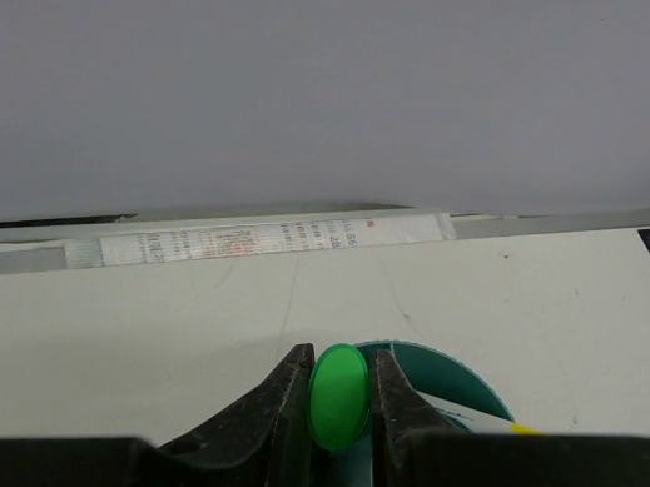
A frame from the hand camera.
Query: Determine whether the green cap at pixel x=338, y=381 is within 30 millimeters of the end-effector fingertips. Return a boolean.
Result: true
